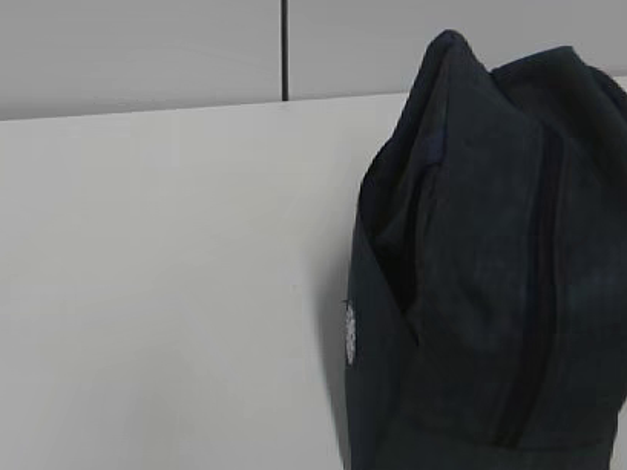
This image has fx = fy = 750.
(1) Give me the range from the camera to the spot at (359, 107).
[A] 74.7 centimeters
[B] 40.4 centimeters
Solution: A
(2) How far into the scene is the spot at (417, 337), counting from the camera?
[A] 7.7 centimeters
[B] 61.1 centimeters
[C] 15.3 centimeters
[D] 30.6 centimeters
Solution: D
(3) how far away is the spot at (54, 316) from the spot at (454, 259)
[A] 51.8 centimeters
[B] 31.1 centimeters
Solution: B
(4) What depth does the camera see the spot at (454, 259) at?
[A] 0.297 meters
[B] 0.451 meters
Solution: A
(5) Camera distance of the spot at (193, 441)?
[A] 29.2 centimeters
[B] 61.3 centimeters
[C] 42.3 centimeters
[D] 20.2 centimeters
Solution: C
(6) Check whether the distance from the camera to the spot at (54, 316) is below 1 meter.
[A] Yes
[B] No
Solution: A
